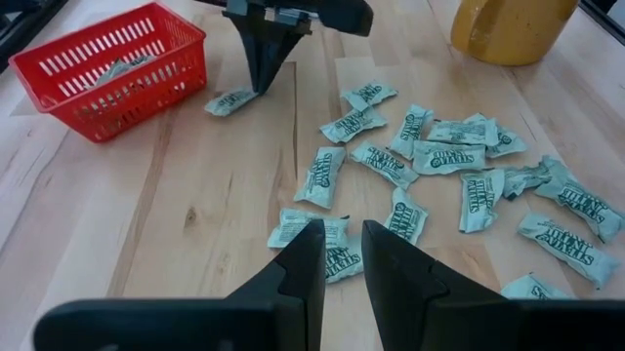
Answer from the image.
<question>Roughly where is the packet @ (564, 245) relative to the camera, in mm? Use x right, y down, z forward for the axes and give x, y, z.</question>
<answer>166, 44, 208</answer>
